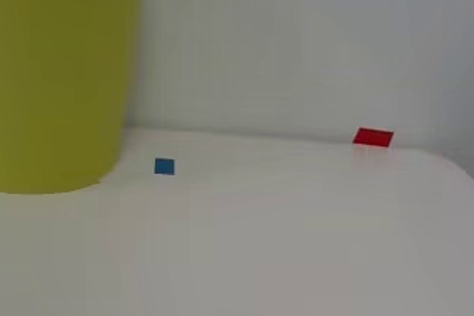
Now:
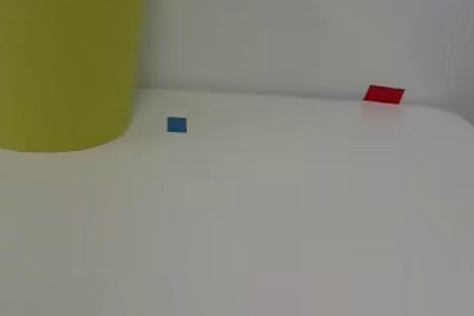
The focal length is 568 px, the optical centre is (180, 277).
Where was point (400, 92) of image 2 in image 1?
[389, 135]
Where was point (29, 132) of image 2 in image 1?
[14, 173]
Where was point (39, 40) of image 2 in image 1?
[26, 82]
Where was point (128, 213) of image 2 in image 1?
[113, 257]
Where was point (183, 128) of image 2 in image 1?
[170, 170]
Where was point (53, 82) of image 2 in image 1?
[40, 123]
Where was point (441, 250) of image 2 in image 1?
[434, 298]
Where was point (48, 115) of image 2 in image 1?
[34, 156]
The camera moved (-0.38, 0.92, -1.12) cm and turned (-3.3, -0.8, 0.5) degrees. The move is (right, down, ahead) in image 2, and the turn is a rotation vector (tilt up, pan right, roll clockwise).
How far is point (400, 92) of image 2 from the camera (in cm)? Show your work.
In image 1: (389, 135)
Lens distortion: small
With the camera's turn undone = (389, 135) rotated by (3.3, 0.8, -0.5) degrees = (400, 97)
Disparity in y = 97 - 92 = 5 px, too small to triangulate
Estimated depth: about 64.8 cm
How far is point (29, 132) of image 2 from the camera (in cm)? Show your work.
In image 1: (14, 173)
Lens distortion: small
With the camera's turn undone = (14, 173) rotated by (3.3, 0.8, -0.5) degrees = (20, 141)
Disparity in x = 20 - 29 = -9 px, too small to triangulate
Estimated depth: about 46.1 cm
